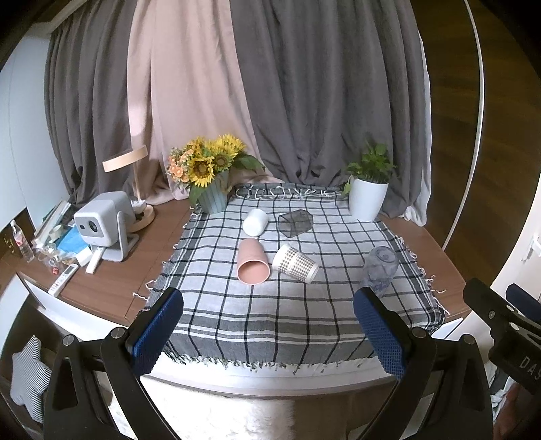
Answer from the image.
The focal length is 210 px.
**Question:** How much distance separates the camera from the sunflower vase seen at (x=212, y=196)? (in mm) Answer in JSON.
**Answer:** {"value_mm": 699}

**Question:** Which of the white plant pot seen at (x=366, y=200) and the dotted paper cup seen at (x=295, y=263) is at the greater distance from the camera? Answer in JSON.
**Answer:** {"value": "white plant pot"}

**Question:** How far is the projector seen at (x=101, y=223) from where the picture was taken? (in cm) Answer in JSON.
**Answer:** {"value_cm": 43.0}

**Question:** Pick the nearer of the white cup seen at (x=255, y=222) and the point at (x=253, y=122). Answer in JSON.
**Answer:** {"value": "white cup seen at (x=255, y=222)"}

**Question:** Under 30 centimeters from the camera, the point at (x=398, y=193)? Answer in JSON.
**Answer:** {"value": false}

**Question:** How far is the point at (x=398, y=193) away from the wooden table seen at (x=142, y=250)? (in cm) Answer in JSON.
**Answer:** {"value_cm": 92.4}

